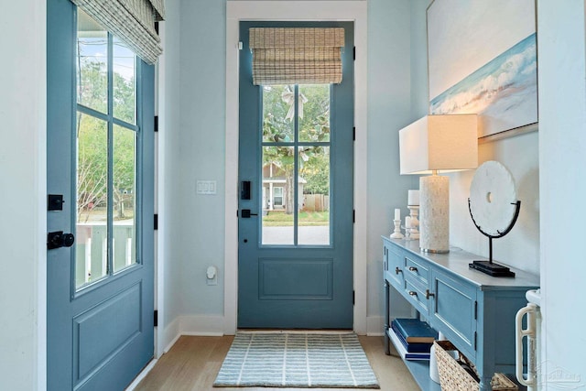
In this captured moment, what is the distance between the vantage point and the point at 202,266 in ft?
8.84

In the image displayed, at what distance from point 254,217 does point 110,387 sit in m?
1.43

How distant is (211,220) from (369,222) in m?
1.26

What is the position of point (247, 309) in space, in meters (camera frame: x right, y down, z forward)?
(-0.37, 0.93, 2.72)

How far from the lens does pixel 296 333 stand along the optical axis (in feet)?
8.69

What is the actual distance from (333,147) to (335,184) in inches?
11.6

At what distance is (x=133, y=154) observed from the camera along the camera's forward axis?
203cm

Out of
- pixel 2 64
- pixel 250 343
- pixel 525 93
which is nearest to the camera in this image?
pixel 2 64

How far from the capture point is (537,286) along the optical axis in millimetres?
1134

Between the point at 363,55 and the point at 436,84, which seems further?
the point at 363,55

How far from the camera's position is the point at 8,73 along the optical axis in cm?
104

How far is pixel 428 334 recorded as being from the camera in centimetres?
201

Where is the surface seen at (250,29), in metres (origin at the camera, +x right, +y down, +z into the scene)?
(-0.34, -1.32, 2.67)

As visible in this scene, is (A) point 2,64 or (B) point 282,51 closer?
(A) point 2,64

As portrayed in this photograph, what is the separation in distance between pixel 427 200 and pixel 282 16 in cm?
188

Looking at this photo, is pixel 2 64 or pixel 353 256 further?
pixel 353 256

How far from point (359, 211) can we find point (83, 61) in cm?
201

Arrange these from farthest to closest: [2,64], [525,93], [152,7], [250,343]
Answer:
[250,343] > [152,7] > [525,93] > [2,64]

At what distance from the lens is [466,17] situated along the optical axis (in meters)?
1.84

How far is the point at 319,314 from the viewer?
271 cm

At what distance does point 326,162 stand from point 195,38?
1.44 m

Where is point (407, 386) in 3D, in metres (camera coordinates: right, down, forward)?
(0.67, 1.11, 1.95)

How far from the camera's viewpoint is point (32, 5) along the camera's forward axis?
114 cm
